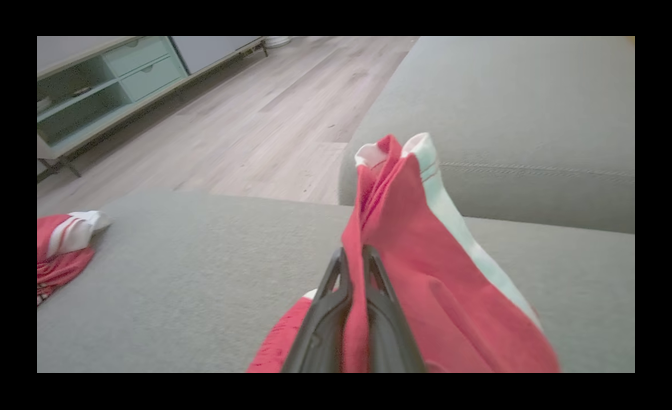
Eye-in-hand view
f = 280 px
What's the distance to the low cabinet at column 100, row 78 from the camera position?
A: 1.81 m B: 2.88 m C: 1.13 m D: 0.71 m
A
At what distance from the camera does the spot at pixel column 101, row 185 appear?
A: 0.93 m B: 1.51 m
B
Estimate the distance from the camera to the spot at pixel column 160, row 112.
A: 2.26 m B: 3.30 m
A
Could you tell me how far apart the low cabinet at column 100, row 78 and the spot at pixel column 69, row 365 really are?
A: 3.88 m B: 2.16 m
B
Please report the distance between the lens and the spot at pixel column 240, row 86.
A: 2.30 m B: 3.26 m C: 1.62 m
A
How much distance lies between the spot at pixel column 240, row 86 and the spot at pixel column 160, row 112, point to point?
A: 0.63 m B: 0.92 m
A
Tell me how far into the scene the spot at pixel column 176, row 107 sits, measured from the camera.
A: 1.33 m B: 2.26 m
B
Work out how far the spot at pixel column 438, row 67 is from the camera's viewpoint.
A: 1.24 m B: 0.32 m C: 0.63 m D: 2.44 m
C
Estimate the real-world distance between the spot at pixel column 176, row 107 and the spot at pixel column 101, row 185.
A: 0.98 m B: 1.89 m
A
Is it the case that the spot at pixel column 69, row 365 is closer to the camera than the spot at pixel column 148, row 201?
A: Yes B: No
A
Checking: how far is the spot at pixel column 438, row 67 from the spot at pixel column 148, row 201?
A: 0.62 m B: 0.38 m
A
